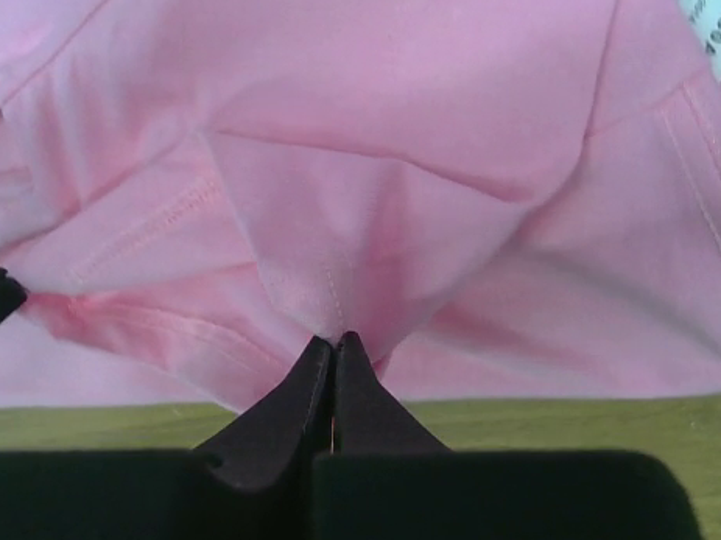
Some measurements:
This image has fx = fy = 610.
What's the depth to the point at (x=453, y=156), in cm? About 16.6cm.
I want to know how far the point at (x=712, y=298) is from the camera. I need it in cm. About 14.5cm.
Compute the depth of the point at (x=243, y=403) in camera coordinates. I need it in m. About 0.213m.
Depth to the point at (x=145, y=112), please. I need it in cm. About 20.1cm.
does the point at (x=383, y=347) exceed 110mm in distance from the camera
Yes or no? Yes.
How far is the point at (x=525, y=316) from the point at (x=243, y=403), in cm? About 10.1cm.
